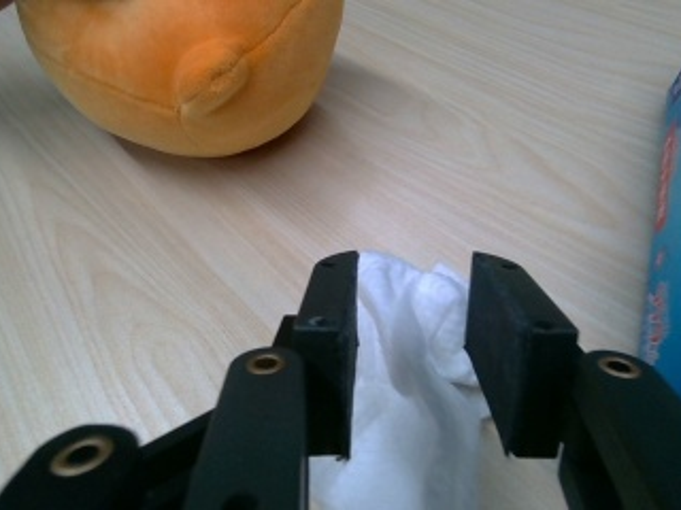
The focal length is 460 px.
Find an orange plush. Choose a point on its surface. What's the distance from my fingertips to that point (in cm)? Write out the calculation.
Where the fingertips would meet: pixel (404, 281), depth ≈ 11.2 cm
Orange plush: pixel (190, 73), depth ≈ 17.6 cm
Forward = object depth - fingertip depth = 17.6 - 11.2 = 6.4 cm
Right of the fingertips ≈ -7.7 cm
Down from the fingertips ≈ -7.6 cm
Total distance = sqrt(forward^2 + right^2 + down^2) = sqrt(6.4^2 + (-7.7)^2 + (-7.6)^2) = 12.6 cm
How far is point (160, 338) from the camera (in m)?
0.175
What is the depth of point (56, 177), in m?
0.240
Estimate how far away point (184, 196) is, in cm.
22.3
